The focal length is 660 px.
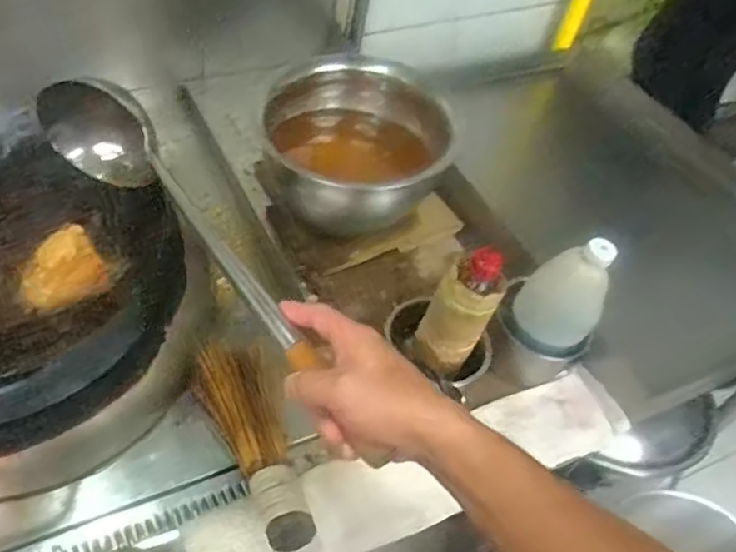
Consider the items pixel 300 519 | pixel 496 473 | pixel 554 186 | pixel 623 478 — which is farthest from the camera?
pixel 554 186

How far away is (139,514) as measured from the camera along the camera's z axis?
738mm

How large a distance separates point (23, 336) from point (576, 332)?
1.971ft

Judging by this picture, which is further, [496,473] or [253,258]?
[253,258]

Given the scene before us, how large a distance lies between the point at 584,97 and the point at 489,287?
0.948m

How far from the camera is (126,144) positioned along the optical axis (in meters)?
0.693

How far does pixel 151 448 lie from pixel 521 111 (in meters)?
1.236

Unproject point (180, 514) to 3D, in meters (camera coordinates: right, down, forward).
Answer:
(-0.217, 0.276, 0.742)

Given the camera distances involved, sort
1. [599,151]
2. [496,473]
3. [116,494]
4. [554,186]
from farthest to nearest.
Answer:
[554,186] > [599,151] > [116,494] > [496,473]

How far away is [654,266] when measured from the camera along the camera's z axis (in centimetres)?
160.6

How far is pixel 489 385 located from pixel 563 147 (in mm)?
921

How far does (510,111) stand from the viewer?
1.670 metres

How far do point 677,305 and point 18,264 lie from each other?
146.8 centimetres

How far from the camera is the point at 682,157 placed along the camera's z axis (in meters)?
1.357

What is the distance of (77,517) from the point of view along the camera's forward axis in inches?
28.37

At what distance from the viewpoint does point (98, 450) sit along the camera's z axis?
2.442ft

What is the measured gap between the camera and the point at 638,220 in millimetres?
1569

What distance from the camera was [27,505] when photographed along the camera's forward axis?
71.1cm

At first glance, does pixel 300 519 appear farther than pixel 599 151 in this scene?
No

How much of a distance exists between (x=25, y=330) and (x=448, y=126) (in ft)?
2.039

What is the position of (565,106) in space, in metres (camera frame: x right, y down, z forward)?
(0.438, -0.381, 1.550)

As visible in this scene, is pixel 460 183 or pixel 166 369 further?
pixel 460 183

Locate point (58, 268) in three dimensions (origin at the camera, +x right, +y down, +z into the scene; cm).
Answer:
(-34.1, -0.8, 69.6)
